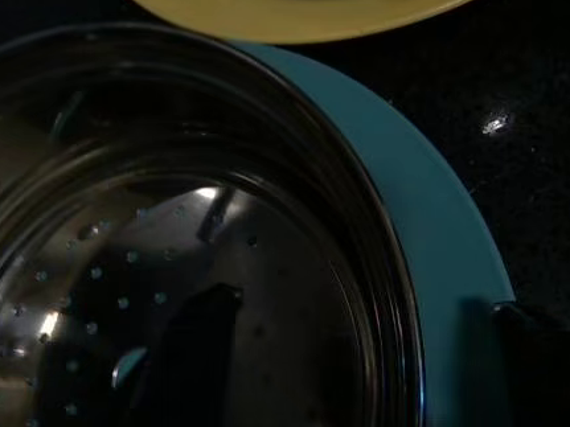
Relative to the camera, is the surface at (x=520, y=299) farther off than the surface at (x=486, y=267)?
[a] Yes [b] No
[a] Yes
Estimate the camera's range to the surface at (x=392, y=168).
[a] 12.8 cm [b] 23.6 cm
[a] 12.8 cm
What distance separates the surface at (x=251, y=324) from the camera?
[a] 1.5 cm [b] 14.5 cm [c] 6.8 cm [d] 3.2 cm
[b] 14.5 cm
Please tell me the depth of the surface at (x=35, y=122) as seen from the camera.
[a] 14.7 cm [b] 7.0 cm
[a] 14.7 cm
